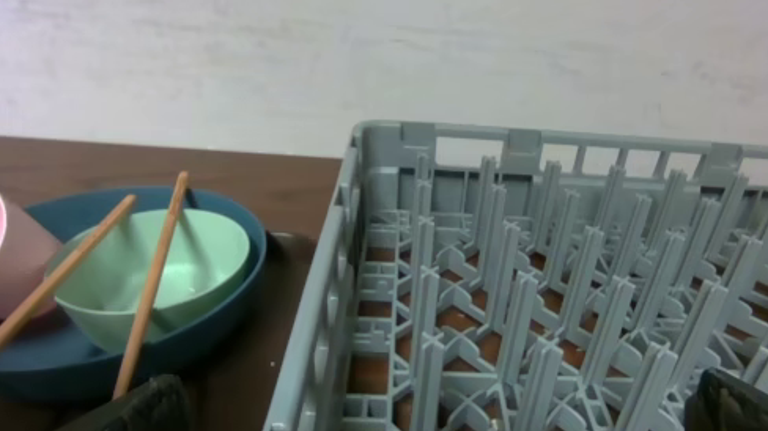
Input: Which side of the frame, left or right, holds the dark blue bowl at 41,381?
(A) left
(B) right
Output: (A)
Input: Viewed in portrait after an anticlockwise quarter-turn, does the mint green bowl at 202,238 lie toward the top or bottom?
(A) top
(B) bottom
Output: (B)
